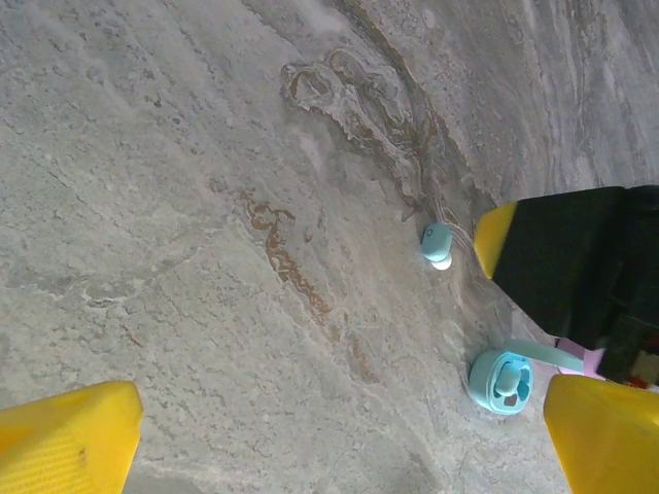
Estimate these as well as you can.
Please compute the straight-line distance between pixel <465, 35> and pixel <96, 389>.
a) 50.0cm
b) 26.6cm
b

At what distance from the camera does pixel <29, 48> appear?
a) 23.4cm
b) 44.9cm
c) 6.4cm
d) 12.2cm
d

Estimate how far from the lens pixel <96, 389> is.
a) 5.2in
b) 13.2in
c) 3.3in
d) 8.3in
c

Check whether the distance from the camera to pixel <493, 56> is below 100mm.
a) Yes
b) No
b

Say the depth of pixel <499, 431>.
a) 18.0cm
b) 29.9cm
b

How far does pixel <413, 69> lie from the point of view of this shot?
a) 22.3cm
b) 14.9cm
a

